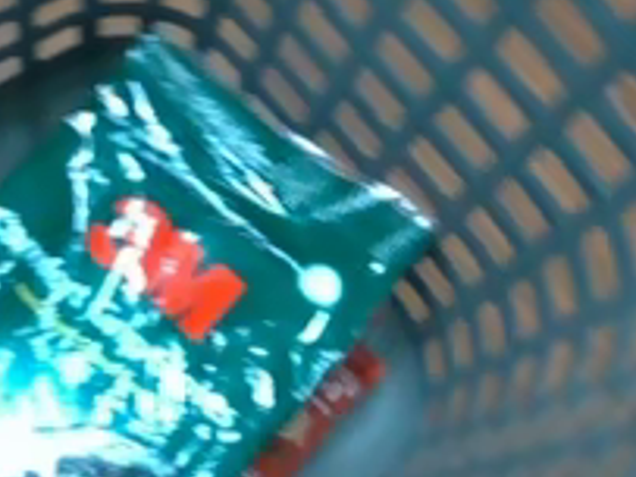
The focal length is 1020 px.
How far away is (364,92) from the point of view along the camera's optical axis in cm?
40.6

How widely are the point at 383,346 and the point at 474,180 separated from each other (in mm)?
101

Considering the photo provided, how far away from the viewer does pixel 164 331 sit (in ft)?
1.19

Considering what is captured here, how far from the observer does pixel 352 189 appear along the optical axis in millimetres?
398

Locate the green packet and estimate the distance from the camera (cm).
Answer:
(73,403), 34.4 cm

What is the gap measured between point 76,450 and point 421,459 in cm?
13.6

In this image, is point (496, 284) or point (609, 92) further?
point (496, 284)

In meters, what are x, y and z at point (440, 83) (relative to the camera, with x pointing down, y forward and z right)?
(-0.056, 0.373, 0.044)

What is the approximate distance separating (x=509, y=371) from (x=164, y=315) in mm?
136

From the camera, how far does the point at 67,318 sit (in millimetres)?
357

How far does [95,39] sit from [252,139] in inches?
3.35

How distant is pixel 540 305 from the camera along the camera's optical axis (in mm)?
380

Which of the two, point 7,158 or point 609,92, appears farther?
point 7,158

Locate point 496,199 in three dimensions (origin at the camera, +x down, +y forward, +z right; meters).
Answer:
(-0.014, 0.380, 0.066)

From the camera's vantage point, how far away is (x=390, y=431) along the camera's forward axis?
1.435 feet

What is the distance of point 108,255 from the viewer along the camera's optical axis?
369 millimetres

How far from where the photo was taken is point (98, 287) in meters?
0.36
